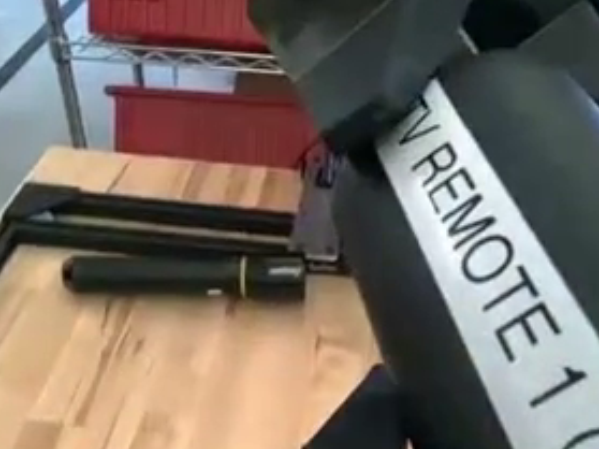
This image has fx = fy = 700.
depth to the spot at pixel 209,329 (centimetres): 66
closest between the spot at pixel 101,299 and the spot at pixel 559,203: spot at pixel 559,203
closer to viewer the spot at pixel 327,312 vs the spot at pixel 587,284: spot at pixel 587,284
